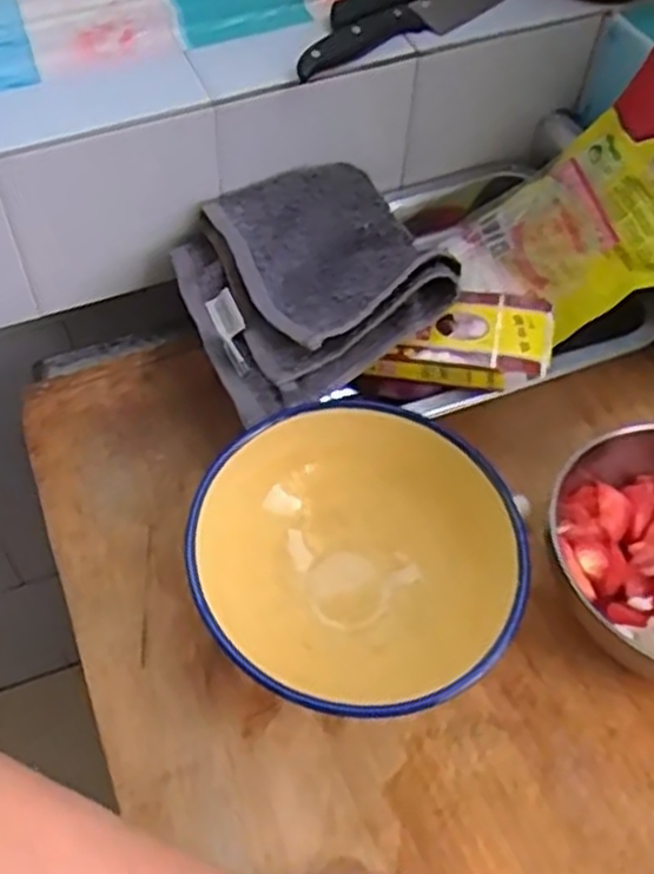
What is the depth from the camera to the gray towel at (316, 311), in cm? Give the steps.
Edge pixels: (219, 381), (457, 261)
Physical size parallel to the image plane ≈ 17.9 cm
Apparent size = sqrt((457 - 219)^2 + (381 - 261)^2) = 267 px
Focal length ≈ 860 px
Distance from the camera = focal length * physical size / apparent size = 860 * 17.9 / 267 = 57.7 cm
